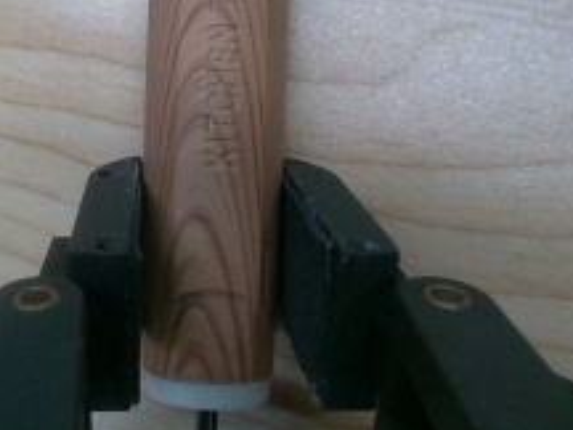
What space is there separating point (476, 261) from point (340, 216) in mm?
40

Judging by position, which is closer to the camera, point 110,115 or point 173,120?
point 173,120

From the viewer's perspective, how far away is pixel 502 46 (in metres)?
0.108

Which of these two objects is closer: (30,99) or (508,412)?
(508,412)

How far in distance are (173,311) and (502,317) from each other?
44 mm

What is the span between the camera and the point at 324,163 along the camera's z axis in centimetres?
10.9

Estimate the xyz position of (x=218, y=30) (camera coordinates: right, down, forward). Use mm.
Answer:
(-10, -28, 85)

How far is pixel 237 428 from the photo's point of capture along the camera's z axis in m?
0.119

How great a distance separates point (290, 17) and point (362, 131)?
0.083 ft

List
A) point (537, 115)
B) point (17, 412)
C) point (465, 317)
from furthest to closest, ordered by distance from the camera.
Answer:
point (537, 115) > point (465, 317) > point (17, 412)

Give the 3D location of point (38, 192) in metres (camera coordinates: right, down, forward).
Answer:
(-0.053, -0.005, 0.116)

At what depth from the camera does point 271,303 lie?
0.092m

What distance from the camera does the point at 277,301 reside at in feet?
0.313

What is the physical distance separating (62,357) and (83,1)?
83 mm

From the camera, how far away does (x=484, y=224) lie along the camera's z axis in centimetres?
11.0

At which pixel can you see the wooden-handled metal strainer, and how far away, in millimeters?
(216, 120), 85 millimeters

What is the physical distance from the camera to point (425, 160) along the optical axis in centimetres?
11.0

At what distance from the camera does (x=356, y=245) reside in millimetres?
76
